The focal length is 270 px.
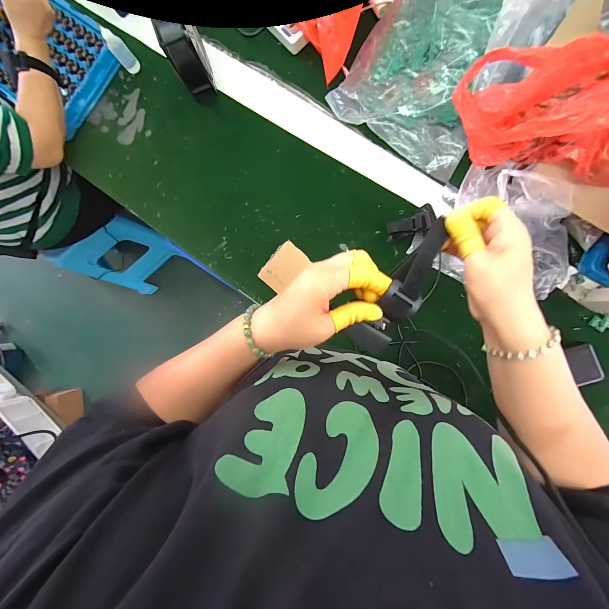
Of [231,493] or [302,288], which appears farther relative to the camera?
[302,288]

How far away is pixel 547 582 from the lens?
147mm

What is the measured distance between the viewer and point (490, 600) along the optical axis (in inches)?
5.56

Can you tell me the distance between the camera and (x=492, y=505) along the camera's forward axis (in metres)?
0.177

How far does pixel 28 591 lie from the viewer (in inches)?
4.72

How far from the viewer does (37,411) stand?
3.866 feet

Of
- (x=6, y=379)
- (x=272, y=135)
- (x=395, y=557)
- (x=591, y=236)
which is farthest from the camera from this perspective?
(x=6, y=379)

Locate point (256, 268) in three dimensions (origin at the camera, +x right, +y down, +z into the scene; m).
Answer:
(-0.110, -0.082, 0.621)

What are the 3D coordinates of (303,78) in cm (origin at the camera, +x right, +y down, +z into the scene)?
(-0.2, -51.5, 62.4)

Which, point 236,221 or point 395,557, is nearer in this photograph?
point 395,557

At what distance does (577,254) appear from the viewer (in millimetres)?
534

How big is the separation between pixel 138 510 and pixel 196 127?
767 mm

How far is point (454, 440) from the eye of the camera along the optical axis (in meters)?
0.211

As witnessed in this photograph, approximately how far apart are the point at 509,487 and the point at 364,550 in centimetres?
11.2

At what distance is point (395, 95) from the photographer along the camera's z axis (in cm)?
58.3

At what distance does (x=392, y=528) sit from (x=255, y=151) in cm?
69.6

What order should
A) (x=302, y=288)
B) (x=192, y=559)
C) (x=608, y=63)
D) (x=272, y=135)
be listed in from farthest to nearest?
1. (x=272, y=135)
2. (x=608, y=63)
3. (x=302, y=288)
4. (x=192, y=559)

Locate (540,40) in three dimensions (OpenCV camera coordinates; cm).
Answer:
(40.5, -45.4, 47.2)

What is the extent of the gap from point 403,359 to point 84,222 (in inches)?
40.83

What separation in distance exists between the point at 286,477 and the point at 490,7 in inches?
36.20

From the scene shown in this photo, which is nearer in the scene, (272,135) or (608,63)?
(608,63)

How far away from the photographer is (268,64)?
24.97 inches

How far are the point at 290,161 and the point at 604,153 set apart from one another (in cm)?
52.3
